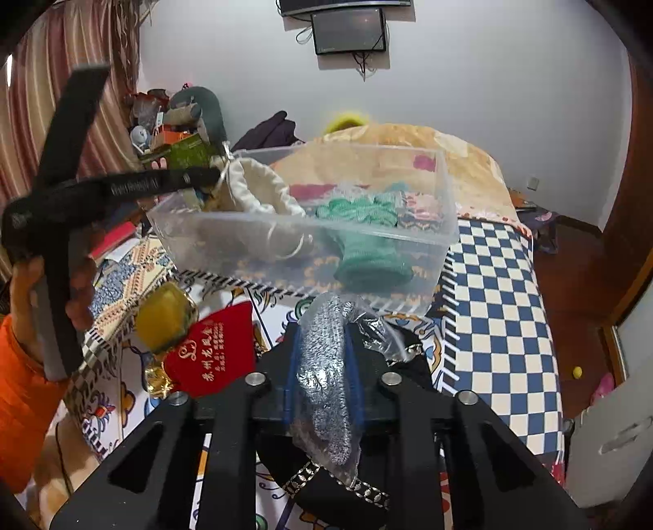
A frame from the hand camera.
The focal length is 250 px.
Prompt: Between the surface at (311,136) and the surface at (305,296), which is at greater depth? Answer in a sentence.
Response: Of the two, the surface at (311,136) and the surface at (305,296), the farther is the surface at (311,136).

Prompt: Of the surface at (443,160) and the surface at (123,156), which sits deeper in the scene? Answer in a sentence.
Response: Given the surface at (443,160) and the surface at (123,156), the farther one from the lens is the surface at (123,156).

Prompt: Can you measure the surface at (311,136) to the surface at (123,156) in cm? Answer in a sentence.
Response: A string stretched from the surface at (311,136) to the surface at (123,156) would measure 134.9 cm.

Prompt: Estimate depth: the surface at (502,121). In cm, please. Answer in a sentence.
Response: Along the camera's viewing axis, the surface at (502,121) is 101.1 cm out.

Prompt: depth of the surface at (478,192)
In cm, please. Answer in a sentence.
Response: The surface at (478,192) appears at a camera distance of 53.7 cm.

Prompt: Distance between the surface at (305,96) and the surface at (443,160) please
In cm, please. Answer in a sentence.
Response: The distance from the surface at (305,96) to the surface at (443,160) is 149.1 cm.

Prompt: Kindly provide the distance between the surface at (305,296) and the surface at (478,192). In cm, please. Answer in a sentence.
Response: The direct distance between the surface at (305,296) and the surface at (478,192) works out to 58.6 cm.

